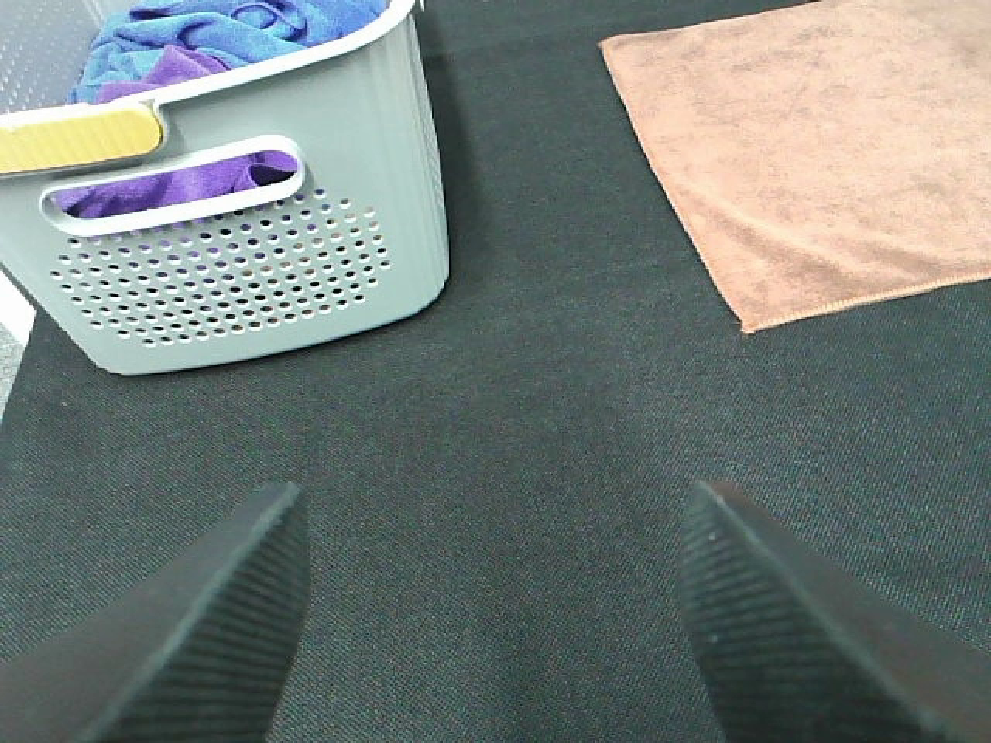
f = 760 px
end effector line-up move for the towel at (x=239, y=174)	left: 13.1 centimeters, up: 0.9 centimeters
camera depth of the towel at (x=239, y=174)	41.1 centimeters
